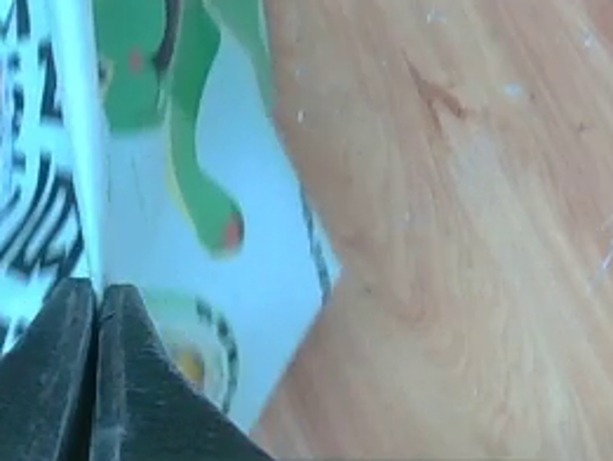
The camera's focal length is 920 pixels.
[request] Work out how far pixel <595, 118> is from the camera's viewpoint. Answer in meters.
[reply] 0.310 meters
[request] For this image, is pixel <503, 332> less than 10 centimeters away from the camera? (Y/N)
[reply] N
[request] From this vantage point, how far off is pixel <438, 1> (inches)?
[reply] 12.1 inches
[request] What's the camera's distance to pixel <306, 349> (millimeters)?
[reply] 293 millimeters
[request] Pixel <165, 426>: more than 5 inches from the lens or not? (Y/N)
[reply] N
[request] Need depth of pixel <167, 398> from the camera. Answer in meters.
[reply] 0.095 meters
